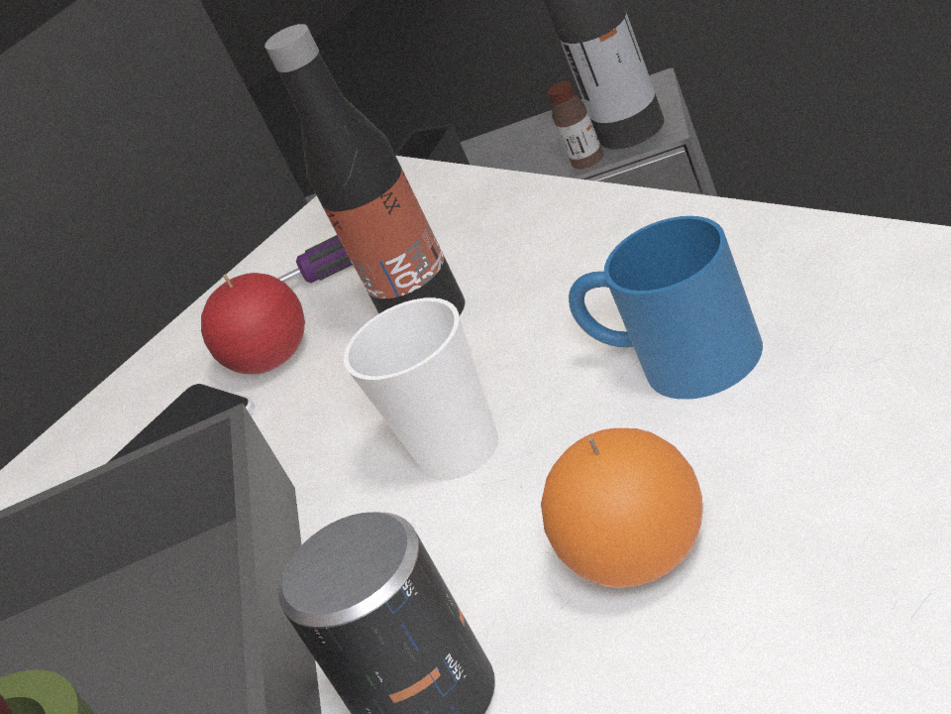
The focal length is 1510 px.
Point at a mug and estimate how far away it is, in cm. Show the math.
Location: (681, 319)
Opposite edges: (634, 233), (692, 398)
Apparent span = sqrt((692 - 634)^2 + (398 - 233)^2) = 175 px
Real span: about 10.5 cm
Distance = focal length * real span / apparent span = 1510 * 10.5 / 175 = 90.6 cm
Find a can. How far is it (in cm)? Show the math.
Location: (384, 621)
Opposite edges: (321, 667), (451, 594)
Apparent span = sqrt((451 - 321)^2 + (667 - 594)^2) = 149 px
Real span: about 7.2 cm
Distance = focal length * real span / apparent span = 1510 * 7.2 / 149 = 73.0 cm
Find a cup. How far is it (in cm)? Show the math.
Location: (428, 391)
Opposite edges: (381, 312), (489, 457)
Apparent span = sqrt((489 - 381)^2 + (457 - 312)^2) = 181 px
Real span: about 11.1 cm
Distance = focal length * real span / apparent span = 1510 * 11.1 / 181 = 92.6 cm
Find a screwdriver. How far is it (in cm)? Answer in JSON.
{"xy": [320, 262], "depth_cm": 117.2}
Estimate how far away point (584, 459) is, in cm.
77.0
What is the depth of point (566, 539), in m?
0.765
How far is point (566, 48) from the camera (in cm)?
185.0
